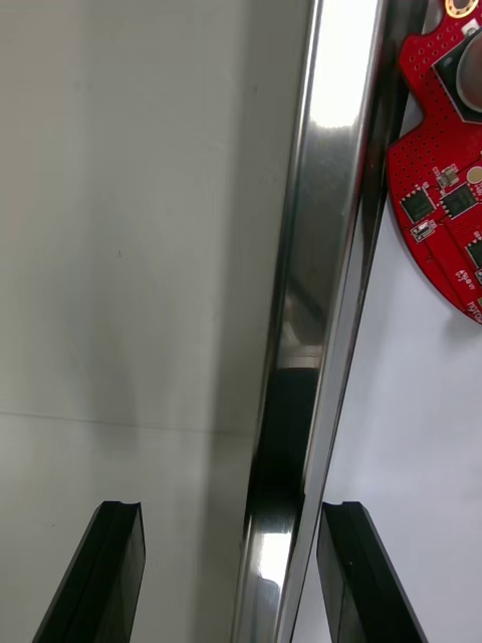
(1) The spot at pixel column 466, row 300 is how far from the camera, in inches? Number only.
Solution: 3.8
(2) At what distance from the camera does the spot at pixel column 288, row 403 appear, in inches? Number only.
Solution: 3.0
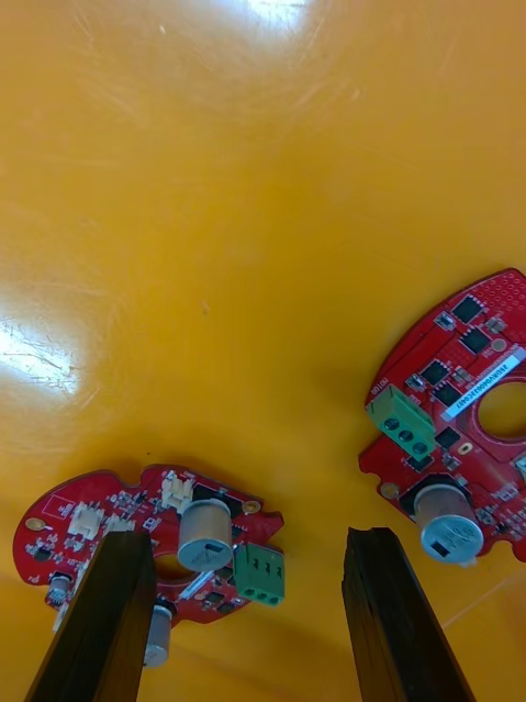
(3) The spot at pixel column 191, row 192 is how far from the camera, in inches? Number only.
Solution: 4.2
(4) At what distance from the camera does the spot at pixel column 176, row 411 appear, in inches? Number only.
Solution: 5.3
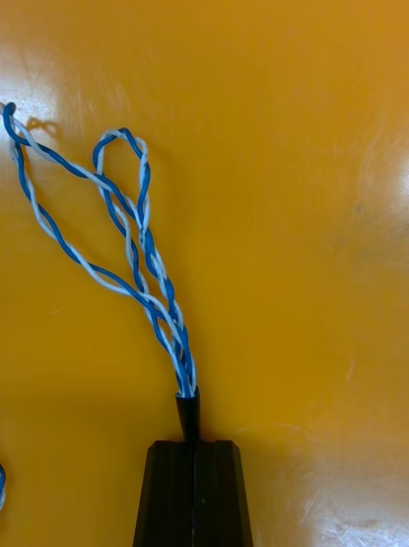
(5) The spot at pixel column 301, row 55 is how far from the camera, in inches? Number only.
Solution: 3.3
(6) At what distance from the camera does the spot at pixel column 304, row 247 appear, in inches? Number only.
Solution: 3.6
